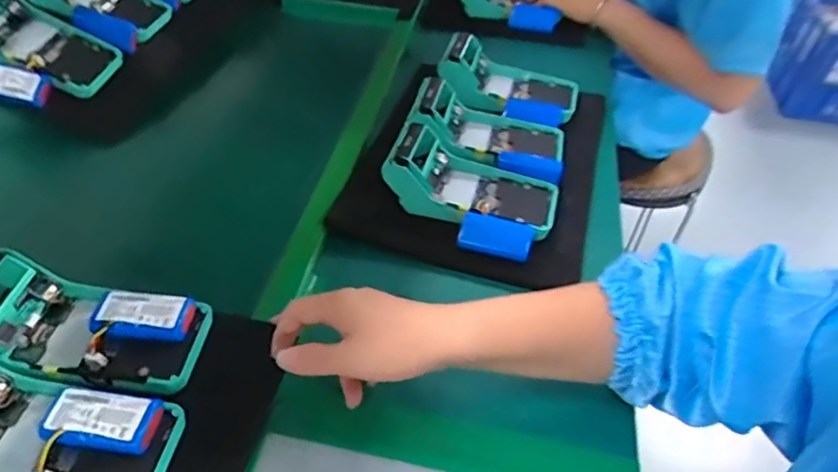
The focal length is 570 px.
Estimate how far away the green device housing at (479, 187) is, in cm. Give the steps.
Endpoints: (388, 155), (549, 232)
Real span ≈ 18.1 cm
Span in the image = √((549 - 388)² + (232 - 155)²) = 178 px
Distance = focal length · real span / span in the image = 570 · 18.1 / 178 = 58.0 cm
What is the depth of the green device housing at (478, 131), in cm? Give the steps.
Endpoints: (413, 102), (562, 165)
Real span ≈ 18.1 cm
Span in the image = √((562 - 413)² + (165 - 102)²) = 162 px
Distance = focal length · real span / span in the image = 570 · 18.1 / 162 = 63.7 cm
